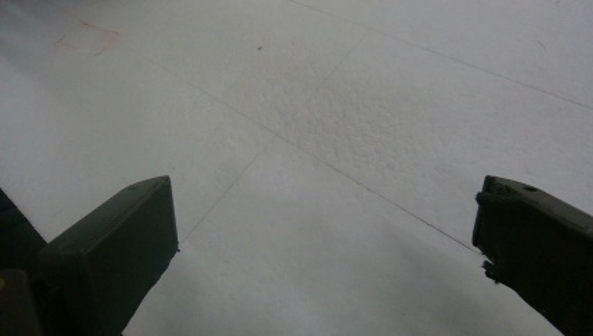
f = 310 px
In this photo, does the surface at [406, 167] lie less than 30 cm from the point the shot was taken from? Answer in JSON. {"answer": true}
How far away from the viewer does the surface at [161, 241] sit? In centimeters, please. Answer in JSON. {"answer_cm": 8}
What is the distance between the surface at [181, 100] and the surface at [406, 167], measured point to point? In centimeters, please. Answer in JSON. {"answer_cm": 13}
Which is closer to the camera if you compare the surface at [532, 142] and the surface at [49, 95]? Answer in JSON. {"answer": "surface at [532, 142]"}
